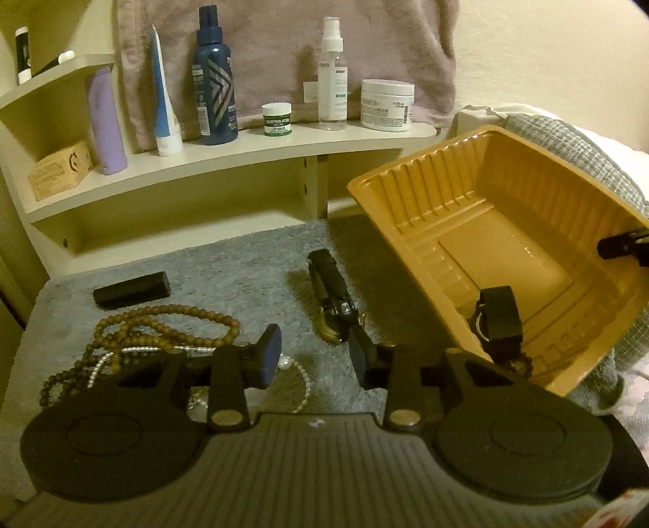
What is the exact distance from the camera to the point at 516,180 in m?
0.279

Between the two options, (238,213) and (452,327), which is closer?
(452,327)

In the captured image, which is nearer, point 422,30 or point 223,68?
point 223,68

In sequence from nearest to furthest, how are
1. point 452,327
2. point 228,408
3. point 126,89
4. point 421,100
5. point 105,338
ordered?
point 228,408 < point 452,327 < point 105,338 < point 126,89 < point 421,100

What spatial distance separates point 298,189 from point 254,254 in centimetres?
13.4

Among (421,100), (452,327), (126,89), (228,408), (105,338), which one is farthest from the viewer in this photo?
(421,100)

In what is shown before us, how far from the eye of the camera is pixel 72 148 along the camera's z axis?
22.4 centimetres

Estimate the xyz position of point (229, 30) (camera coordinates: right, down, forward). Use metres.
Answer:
(-0.092, -0.236, 0.241)

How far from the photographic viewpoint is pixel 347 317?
0.663 ft

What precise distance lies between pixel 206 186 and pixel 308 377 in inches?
10.76

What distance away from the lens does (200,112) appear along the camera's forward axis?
261 mm

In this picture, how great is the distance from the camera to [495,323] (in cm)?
16.4

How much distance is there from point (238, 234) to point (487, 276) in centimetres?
26.0

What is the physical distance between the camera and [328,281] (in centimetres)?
21.5

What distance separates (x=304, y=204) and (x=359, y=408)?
0.859 ft

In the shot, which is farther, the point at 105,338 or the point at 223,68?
the point at 223,68

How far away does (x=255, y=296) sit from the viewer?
24.6 cm

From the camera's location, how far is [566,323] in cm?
17.8

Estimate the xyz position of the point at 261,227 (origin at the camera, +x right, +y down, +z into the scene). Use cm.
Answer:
(-6.4, -3.4, 34.2)

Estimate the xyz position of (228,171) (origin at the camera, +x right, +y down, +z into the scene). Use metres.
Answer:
(-0.111, -0.107, 0.355)

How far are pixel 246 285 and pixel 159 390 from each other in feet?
0.631

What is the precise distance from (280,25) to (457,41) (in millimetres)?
296

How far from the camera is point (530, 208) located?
0.267 meters
